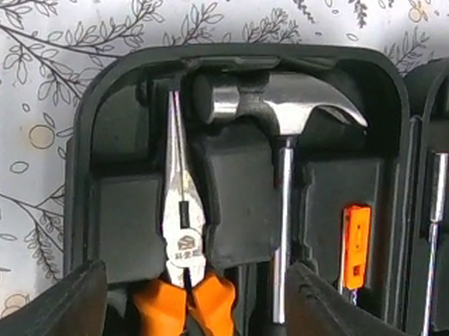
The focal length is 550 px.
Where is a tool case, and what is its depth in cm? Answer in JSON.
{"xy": [348, 166], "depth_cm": 23.0}
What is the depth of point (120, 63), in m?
0.17
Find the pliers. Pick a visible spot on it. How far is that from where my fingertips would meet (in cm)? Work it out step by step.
Where the fingertips would meet: at (192, 274), depth ≈ 14.9 cm
Pliers: at (163, 302), depth ≈ 20.4 cm
Forward = object depth − fingertip depth = 20.4 − 14.9 = 5.5 cm
Right of the fingertips ≈ -1.2 cm
Down from the fingertips ≈ 1.8 cm
Straight-line distance = √(forward² + right² + down²) = √(5.5² + (-1.2)² + 1.8²) = 5.9 cm
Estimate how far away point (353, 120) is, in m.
0.23
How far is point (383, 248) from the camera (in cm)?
24.2
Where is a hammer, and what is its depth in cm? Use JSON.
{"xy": [285, 99], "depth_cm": 21.2}
